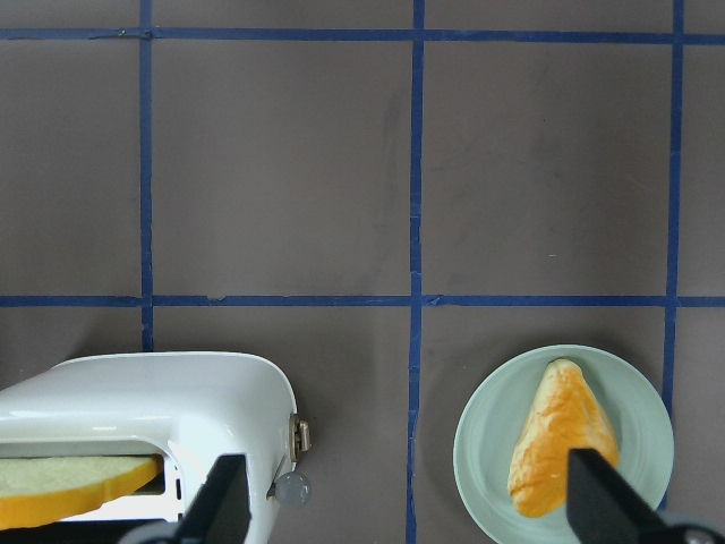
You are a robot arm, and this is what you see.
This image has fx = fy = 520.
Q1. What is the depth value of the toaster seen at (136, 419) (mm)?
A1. 321mm.

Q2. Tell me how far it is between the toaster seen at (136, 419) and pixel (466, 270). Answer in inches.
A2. 11.7in.

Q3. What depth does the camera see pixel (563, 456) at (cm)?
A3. 44.8cm.

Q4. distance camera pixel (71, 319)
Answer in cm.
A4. 47.6cm.

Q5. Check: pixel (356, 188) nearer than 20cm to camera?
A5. No.

